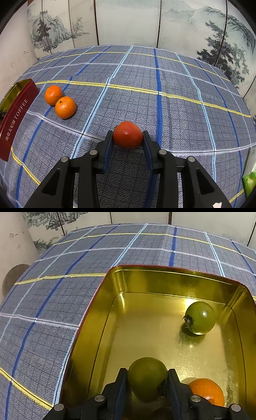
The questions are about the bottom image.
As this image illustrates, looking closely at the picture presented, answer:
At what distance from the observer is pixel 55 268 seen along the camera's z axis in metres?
0.30

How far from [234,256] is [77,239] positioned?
48.4 cm

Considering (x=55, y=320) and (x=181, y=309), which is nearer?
(x=181, y=309)

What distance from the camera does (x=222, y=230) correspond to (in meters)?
0.54

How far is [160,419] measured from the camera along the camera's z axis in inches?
3.12

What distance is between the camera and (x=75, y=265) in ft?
0.92

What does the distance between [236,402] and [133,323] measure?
15.5cm

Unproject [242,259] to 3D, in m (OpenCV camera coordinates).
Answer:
(0.298, -0.171, 0.254)

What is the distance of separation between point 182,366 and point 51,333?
180 mm

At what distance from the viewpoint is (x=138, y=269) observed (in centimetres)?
15.9

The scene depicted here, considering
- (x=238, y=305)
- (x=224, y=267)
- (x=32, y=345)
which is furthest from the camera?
(x=224, y=267)

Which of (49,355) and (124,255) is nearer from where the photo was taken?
(49,355)

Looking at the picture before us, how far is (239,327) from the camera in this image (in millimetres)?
136

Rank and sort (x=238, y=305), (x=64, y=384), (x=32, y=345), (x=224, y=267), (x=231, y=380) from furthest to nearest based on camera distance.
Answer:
(x=224, y=267) → (x=32, y=345) → (x=238, y=305) → (x=231, y=380) → (x=64, y=384)

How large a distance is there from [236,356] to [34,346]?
0.28 metres

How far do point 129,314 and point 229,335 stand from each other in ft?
0.44

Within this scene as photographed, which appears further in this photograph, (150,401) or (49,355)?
(49,355)

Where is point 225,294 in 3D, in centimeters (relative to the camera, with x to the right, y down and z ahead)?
(12.8, -3.5, 14.9)

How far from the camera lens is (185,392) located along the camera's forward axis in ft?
0.24

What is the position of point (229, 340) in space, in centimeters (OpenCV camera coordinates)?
(12.7, 2.7, 13.5)

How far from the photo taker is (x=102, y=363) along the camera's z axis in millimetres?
140

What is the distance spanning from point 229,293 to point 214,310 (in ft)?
0.11

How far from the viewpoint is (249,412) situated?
72mm
